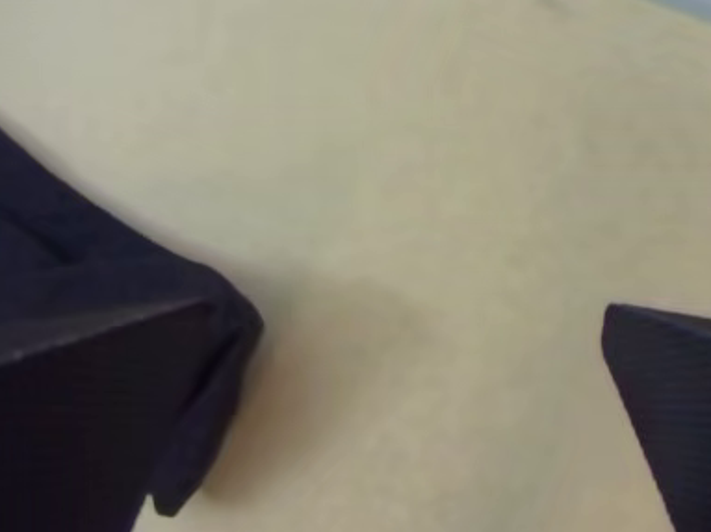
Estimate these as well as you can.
The spot at [123, 28]: how much farther than the spot at [431, 230]?
(A) 60 millimeters
(B) 13 millimeters
(C) 22 millimeters
(D) 36 millimeters
(A)
The spot at [431, 230] from the spot at [281, 356], distance?
(A) 121 millimeters
(B) 77 millimeters
(C) 188 millimeters
(D) 294 millimeters
(A)
Can you estimate how far the spot at [542, 165] is from the spot at [472, 143]?
(A) 49 millimeters
(B) 168 millimeters
(C) 91 millimeters
(A)
What's the z-distance of the spot at [530, 43] from the camera?
(A) 54 millimeters
(B) 216 millimeters
(C) 108 millimeters
(D) 434 millimeters
(D)
How far are the spot at [530, 43] and the spot at [340, 510] from each other?
(A) 91 millimeters
(B) 344 millimeters
(C) 177 millimeters
(D) 47 millimeters
(B)
